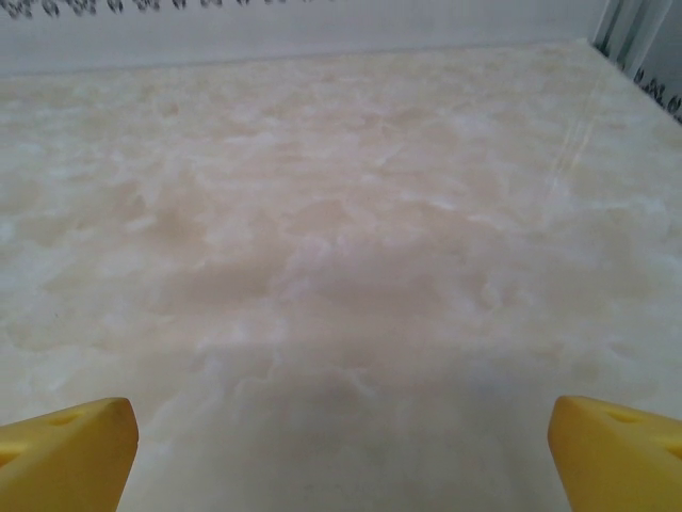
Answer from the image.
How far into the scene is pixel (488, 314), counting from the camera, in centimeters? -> The depth is 19.2 cm.
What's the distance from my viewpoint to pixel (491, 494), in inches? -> 5.6 in, roughly.
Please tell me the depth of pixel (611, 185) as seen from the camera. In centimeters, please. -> I'd say 24.9 cm.
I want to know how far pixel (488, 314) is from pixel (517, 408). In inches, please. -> Straight line: 1.7 in.
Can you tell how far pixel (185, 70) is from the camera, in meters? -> I'd say 0.378 m.
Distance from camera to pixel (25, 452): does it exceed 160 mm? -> No.
